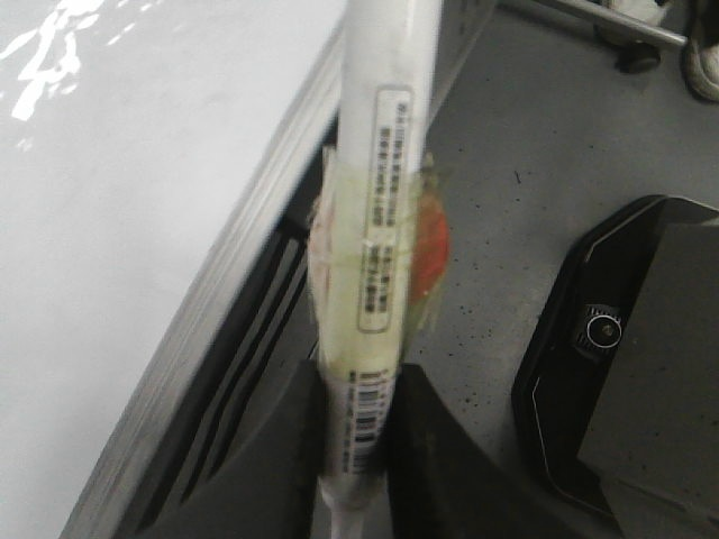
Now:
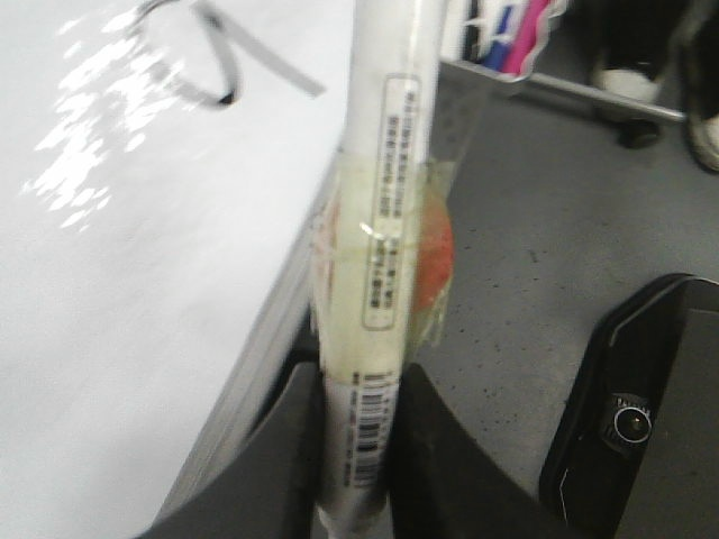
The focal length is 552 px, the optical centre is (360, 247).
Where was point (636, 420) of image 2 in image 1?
[607, 327]
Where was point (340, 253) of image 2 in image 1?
moved
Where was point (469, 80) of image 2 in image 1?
out of view
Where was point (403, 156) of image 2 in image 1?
moved
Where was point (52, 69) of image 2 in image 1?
out of view
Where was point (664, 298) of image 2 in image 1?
[643, 216]
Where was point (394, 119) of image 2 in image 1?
moved
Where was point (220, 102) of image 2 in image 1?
out of view
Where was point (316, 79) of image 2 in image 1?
out of view
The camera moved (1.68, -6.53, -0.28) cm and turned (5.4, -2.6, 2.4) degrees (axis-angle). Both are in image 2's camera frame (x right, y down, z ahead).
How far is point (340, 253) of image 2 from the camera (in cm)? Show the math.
Same point in image 1: it moved, so can't triangulate
Depth by eye ≈ 9.1 cm
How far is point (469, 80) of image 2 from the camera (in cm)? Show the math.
Same point in image 1: out of view, so can't triangulate
Depth by eye ≈ 43.2 cm
